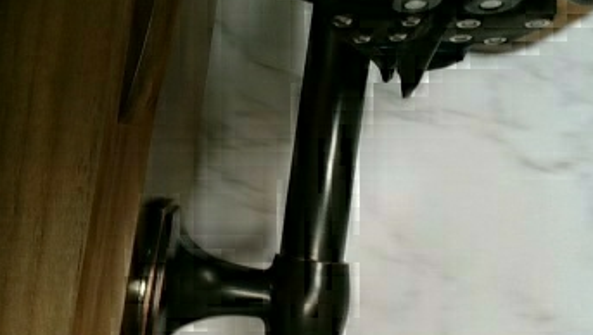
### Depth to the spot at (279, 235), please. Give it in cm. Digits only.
25.0

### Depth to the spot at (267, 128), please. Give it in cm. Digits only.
25.2

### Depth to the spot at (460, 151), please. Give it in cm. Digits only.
25.9

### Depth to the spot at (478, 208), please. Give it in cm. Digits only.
25.8

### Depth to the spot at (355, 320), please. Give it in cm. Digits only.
24.9

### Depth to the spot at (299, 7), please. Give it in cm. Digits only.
25.9

